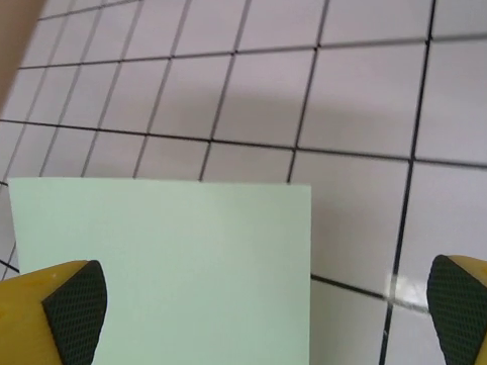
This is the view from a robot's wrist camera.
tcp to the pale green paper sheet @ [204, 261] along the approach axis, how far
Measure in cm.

11.0

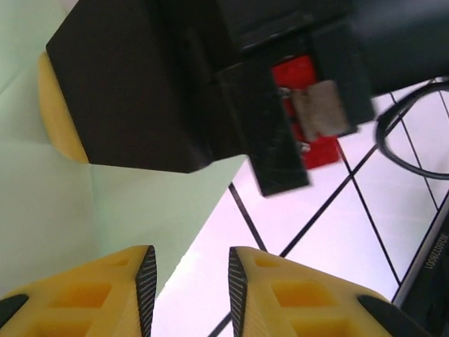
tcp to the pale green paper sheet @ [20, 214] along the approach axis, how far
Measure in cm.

2.4

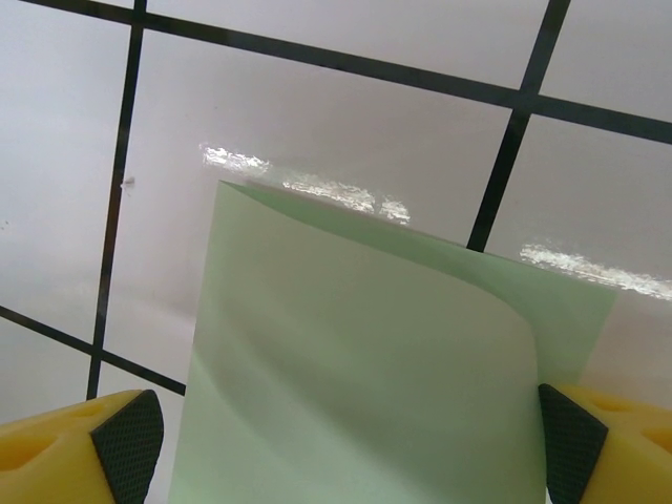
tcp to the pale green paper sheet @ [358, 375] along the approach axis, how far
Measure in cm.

1.5

